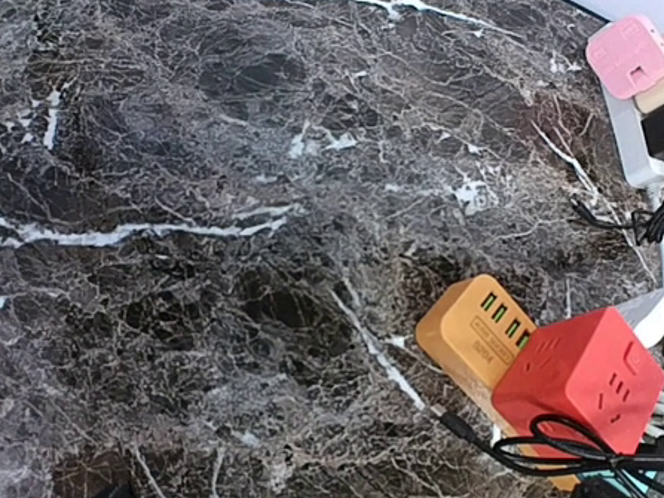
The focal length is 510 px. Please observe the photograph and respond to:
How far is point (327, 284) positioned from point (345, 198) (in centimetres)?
5.4

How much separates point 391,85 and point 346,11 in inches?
2.68

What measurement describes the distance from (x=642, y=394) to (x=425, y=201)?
173mm

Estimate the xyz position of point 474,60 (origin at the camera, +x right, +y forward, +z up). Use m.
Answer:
(0.109, 0.365, 0.146)

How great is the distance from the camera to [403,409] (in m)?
0.275

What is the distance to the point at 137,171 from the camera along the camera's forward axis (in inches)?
10.57

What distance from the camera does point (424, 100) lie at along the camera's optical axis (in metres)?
0.338

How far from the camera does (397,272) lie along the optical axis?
297 millimetres

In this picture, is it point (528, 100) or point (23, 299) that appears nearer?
point (23, 299)

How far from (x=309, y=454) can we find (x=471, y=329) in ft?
0.353

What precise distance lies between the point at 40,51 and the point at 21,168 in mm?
81

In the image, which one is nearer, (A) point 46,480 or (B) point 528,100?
(A) point 46,480

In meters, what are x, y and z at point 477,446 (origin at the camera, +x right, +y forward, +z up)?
(0.086, 0.279, -0.117)

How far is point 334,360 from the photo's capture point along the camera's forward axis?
27.3 centimetres

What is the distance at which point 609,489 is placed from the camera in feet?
0.261

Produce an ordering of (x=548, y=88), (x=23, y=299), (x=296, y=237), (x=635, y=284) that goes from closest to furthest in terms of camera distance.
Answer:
(x=23, y=299), (x=296, y=237), (x=635, y=284), (x=548, y=88)

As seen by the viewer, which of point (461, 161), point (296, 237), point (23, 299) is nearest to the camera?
point (23, 299)

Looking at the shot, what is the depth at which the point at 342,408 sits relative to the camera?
266mm

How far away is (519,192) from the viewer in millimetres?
341

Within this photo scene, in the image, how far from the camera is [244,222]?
0.914 feet

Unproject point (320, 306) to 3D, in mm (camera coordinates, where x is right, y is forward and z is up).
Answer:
(-7, 278, -32)

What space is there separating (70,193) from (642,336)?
0.319 m

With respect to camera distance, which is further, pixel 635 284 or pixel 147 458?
pixel 635 284
